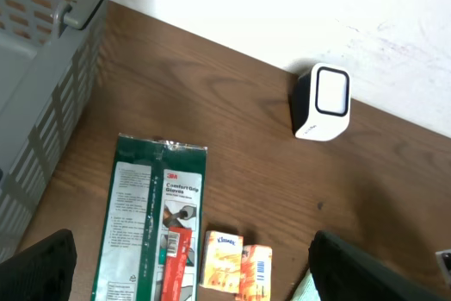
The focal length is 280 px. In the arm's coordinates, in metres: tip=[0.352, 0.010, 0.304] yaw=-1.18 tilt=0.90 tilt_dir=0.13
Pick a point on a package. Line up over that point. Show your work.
Package: at (158, 170)
Spot straight below the gripper: (116, 260)
Offset right in the image ≈ 0.049 m
Offset up in the image ≈ 0.127 m
Image right, in the arm's axes = (cos(yaw), sin(yaw)) = (cos(-1.18), sin(-1.18)) = (0.381, -0.925)
Image up, in the arm's axes = (-sin(yaw), cos(yaw)) = (0.925, 0.381)
Move = offset right * image right + offset up * image up = 0.049 * (0.381, -0.925) + 0.127 * (0.925, 0.381) = (0.136, 0.003) m
Target = tip + move = (0.352, 0.010) + (0.136, 0.003) = (0.488, 0.013) m
Distance to move = sqrt(0.136^2 + 0.003^2) = 0.136 m
Lined up before the move (within 0.02 m)? 0.136 >= 0.02, so no
